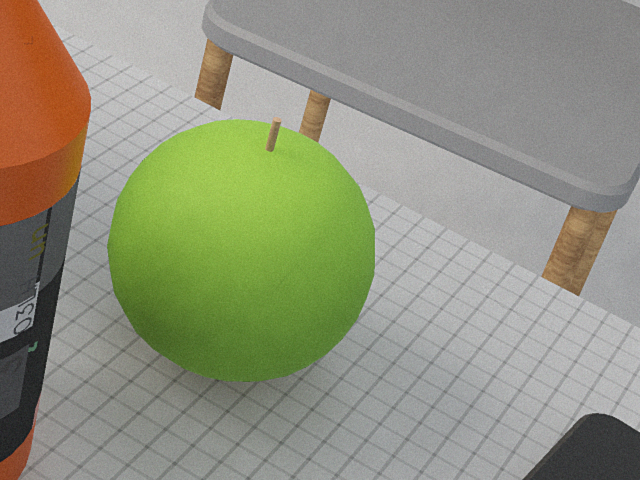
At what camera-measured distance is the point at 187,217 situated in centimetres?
39.7

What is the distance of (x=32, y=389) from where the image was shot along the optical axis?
1.212 feet

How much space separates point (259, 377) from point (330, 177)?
0.201 feet

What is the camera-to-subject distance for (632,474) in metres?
0.439

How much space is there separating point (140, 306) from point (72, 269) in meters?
0.064

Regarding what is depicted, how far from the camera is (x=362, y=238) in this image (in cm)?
41.6

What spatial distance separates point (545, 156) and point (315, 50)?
237 millimetres

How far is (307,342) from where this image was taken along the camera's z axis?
0.411 metres

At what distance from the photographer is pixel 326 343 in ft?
1.373

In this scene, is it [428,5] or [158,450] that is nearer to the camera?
[158,450]

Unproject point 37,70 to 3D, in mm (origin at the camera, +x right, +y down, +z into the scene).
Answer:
(-61, -37, 315)

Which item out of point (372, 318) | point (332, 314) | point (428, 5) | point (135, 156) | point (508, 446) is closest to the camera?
point (332, 314)

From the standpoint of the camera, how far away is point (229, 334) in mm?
402

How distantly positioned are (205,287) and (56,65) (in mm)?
94

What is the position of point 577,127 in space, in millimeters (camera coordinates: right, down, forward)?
(242, -106, 1364)

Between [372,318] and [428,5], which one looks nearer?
[372,318]

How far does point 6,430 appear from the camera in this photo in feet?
1.202

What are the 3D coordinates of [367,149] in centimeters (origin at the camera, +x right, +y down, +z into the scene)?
(7.0, -13.3, 213.2)

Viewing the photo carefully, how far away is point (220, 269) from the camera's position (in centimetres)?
39.5

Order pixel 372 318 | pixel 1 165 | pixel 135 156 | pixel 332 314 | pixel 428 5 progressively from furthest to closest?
pixel 428 5
pixel 135 156
pixel 372 318
pixel 332 314
pixel 1 165

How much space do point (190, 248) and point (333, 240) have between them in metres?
0.040

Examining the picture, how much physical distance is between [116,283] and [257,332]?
1.85 inches

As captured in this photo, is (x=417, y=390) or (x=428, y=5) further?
(x=428, y=5)
